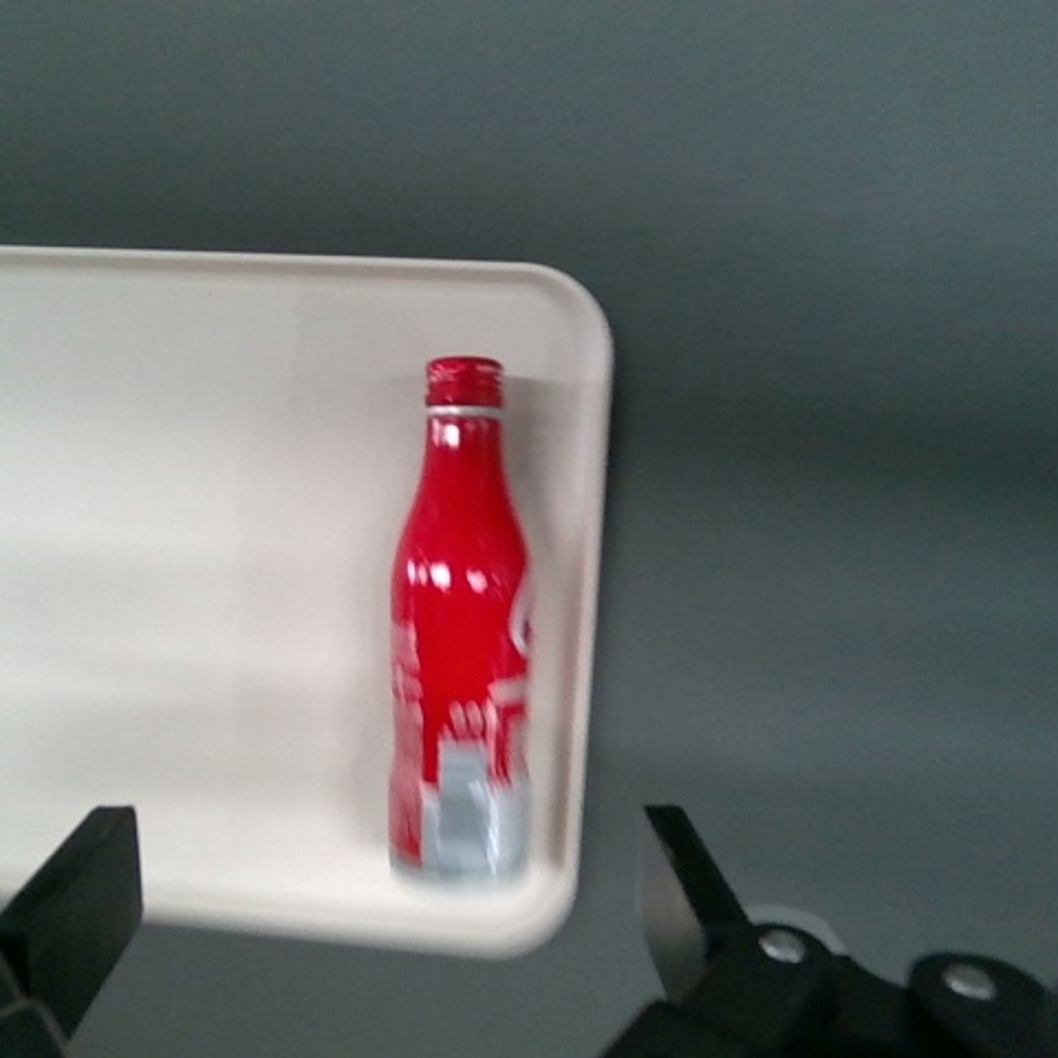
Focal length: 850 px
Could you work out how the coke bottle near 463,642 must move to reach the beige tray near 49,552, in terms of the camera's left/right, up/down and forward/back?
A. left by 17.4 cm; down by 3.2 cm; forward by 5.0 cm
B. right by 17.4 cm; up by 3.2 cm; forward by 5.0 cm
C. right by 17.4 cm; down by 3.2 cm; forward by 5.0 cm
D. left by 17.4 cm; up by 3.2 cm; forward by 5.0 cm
D. left by 17.4 cm; up by 3.2 cm; forward by 5.0 cm

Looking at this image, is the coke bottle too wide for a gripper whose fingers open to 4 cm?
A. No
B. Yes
B. Yes

